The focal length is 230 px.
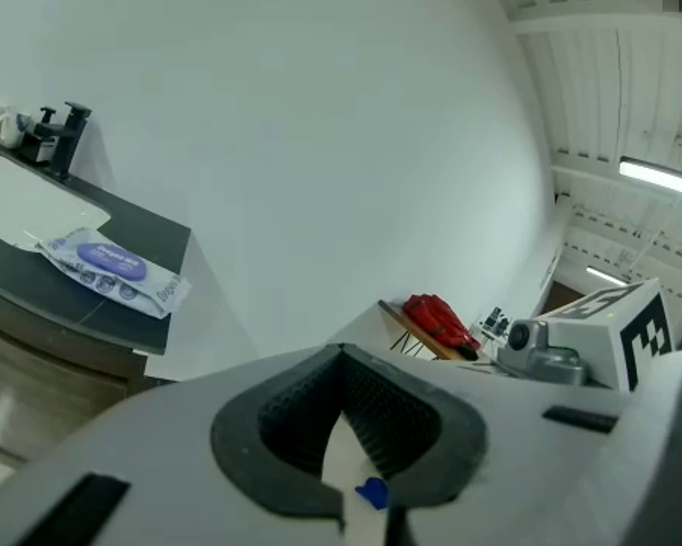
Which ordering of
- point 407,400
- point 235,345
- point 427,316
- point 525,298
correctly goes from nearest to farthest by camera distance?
point 407,400 < point 235,345 < point 427,316 < point 525,298

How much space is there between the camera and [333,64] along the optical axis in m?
0.526

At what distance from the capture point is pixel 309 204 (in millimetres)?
723

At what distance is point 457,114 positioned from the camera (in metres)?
0.849

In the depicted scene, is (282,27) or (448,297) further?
(448,297)

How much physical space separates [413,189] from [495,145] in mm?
758

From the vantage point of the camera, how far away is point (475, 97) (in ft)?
2.817

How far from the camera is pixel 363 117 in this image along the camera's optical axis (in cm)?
65.9

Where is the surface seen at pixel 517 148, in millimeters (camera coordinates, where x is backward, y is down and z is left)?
(-1251, -841, -1288)

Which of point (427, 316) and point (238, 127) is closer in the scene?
point (238, 127)

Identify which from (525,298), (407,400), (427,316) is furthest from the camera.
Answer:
(525,298)

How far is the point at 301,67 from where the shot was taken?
0.493m

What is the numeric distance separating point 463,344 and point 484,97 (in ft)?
4.407

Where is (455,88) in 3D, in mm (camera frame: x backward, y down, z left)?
(-778, -826, -543)

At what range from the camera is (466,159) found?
1.009m

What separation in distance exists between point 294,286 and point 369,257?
34.2 centimetres

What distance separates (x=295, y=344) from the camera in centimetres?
99.7

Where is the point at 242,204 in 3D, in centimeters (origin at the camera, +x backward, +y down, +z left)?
(-61.8, -19.6, 29.1)

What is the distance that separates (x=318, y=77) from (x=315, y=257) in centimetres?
60.6

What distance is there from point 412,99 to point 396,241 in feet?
1.981

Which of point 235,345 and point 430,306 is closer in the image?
point 235,345

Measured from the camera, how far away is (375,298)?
1.119m

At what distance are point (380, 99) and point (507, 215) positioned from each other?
1453mm
